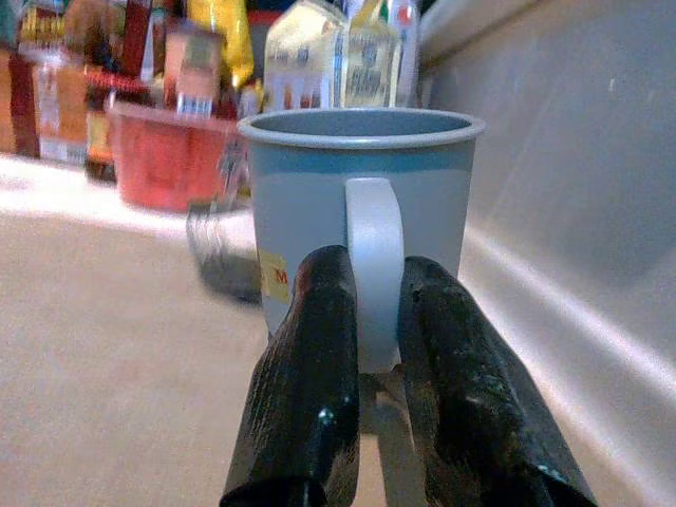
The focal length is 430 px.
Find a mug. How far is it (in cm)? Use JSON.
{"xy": [372, 182], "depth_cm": 11.7}
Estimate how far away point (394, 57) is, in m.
0.394
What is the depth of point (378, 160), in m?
0.117
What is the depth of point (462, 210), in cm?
14.7
